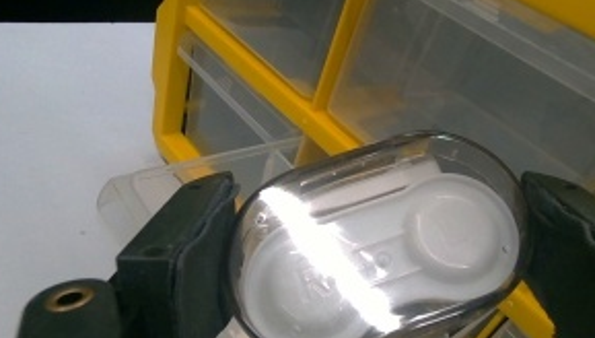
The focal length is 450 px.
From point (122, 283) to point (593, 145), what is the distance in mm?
134

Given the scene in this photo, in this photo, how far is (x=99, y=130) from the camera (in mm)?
353

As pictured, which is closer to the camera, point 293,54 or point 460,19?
point 460,19

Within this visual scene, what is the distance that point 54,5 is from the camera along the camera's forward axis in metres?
0.54

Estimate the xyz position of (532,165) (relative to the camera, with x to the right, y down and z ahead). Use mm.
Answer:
(80, -1, 146)

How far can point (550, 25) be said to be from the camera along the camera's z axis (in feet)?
0.42

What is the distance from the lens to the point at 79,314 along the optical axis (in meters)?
0.06

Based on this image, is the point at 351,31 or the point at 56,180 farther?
the point at 56,180

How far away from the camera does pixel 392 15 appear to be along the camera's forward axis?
177 millimetres

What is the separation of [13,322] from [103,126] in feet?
0.56

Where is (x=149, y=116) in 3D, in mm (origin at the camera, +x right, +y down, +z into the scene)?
(-121, -43, 383)

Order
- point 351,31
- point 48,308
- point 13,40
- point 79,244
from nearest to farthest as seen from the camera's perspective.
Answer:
point 48,308 < point 351,31 < point 79,244 < point 13,40

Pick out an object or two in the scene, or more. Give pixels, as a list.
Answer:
- clear drawer (178,178)

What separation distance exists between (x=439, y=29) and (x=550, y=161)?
62mm

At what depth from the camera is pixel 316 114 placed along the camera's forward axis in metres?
0.22

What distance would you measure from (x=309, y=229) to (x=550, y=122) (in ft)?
0.34

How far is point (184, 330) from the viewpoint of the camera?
69mm

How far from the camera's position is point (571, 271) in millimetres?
74
